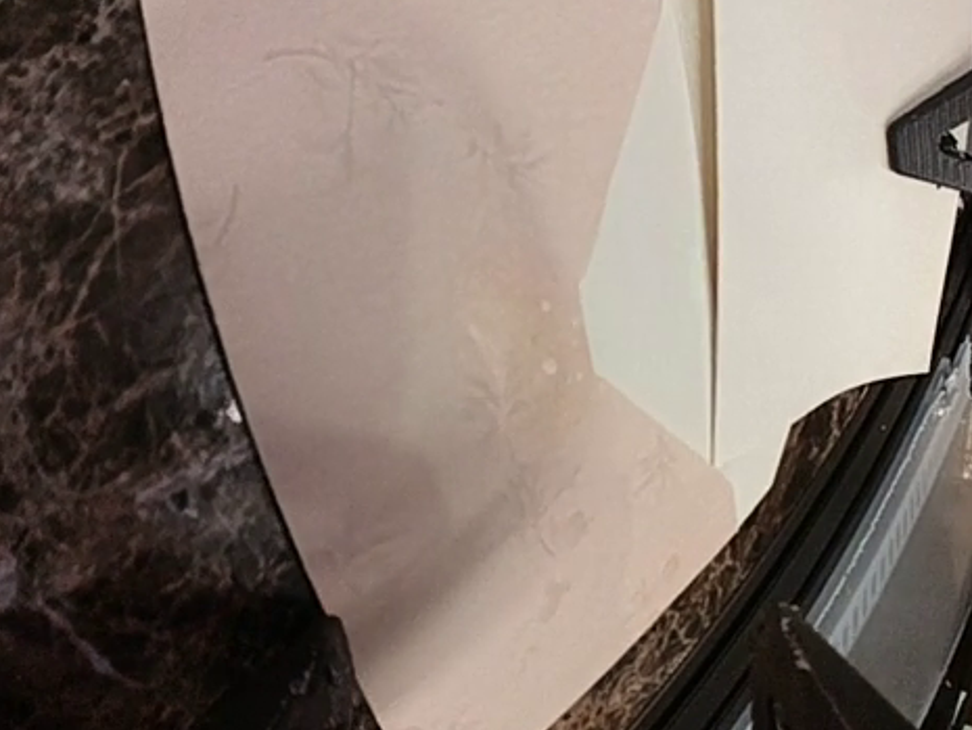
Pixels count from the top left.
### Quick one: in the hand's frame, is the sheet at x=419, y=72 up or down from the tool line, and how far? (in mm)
up: 72

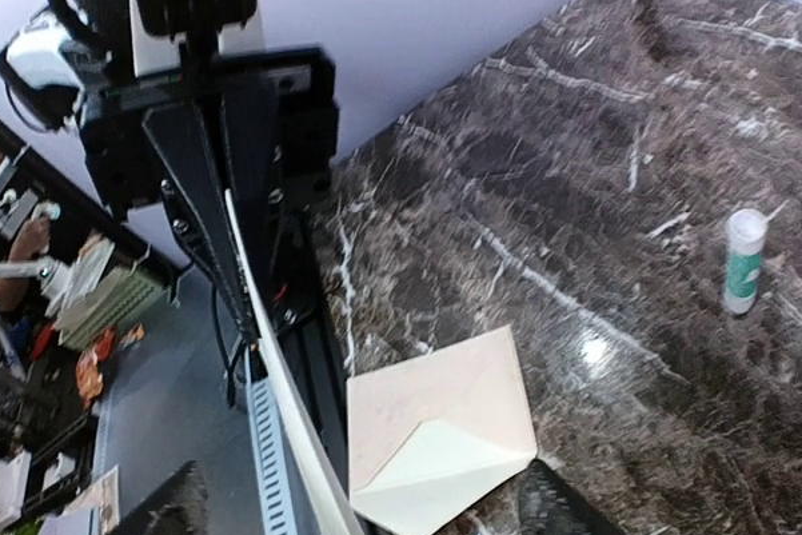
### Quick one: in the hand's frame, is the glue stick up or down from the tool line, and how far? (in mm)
up: 18

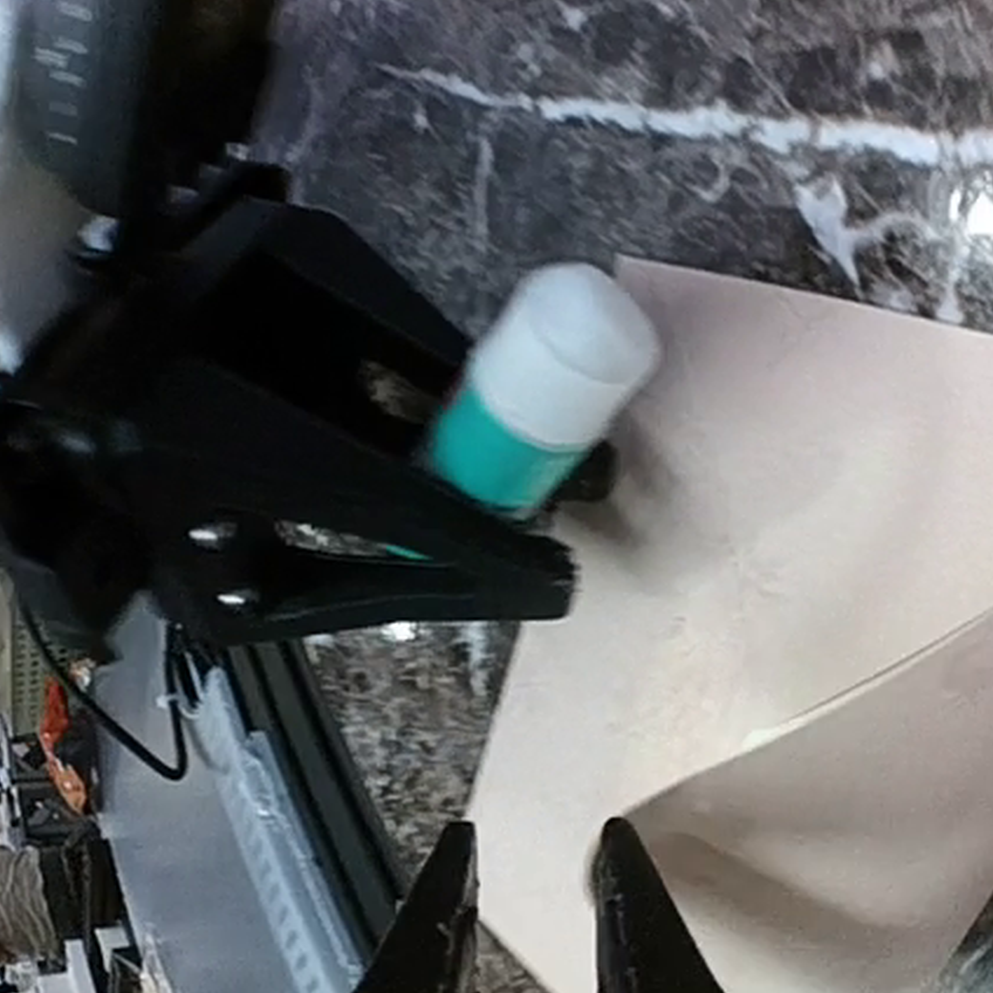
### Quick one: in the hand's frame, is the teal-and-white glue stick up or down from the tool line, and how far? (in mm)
up: 52

